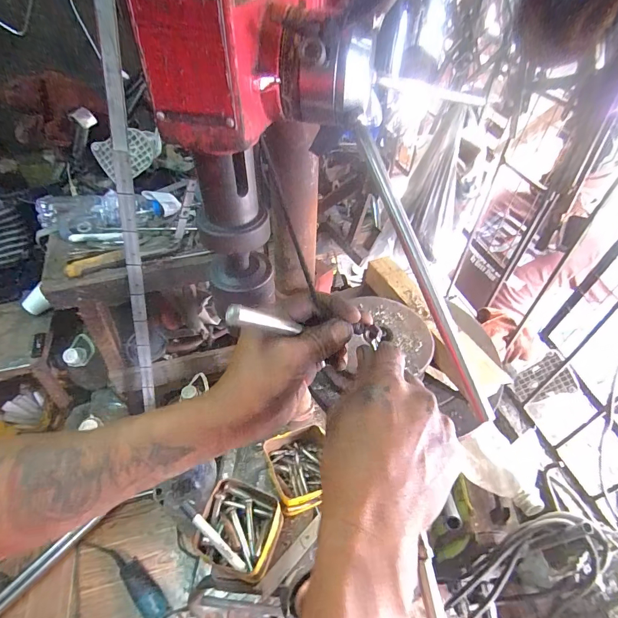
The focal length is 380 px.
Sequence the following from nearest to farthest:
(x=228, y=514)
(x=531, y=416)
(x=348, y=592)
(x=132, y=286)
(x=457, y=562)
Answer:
1. (x=348, y=592)
2. (x=228, y=514)
3. (x=132, y=286)
4. (x=457, y=562)
5. (x=531, y=416)

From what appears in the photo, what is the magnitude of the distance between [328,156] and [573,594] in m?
1.18

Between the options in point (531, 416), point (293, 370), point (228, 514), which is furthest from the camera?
point (531, 416)

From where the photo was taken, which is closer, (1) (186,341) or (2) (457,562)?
(2) (457,562)

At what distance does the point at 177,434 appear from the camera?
27.0cm

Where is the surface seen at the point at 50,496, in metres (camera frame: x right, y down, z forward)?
(-0.170, 0.123, 0.253)

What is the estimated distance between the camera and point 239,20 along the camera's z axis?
18.3cm

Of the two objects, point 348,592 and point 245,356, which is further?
point 245,356

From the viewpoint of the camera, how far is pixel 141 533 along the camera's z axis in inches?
44.02

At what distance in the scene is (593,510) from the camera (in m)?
0.80

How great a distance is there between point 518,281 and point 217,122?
4.365 feet

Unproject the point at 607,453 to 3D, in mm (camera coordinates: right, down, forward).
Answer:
(620, 299, 798)

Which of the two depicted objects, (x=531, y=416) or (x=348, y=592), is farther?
(x=531, y=416)

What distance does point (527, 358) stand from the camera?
1079mm

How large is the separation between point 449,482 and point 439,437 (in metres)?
0.03

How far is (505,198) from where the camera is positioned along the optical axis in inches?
50.53

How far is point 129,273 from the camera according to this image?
2.374ft

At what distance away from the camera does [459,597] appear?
0.82 m

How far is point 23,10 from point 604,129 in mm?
1275

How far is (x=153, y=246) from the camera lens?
2.568ft

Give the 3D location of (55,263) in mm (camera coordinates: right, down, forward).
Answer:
(-501, -90, 761)

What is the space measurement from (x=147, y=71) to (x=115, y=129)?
0.43 metres

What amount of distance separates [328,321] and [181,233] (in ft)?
2.01
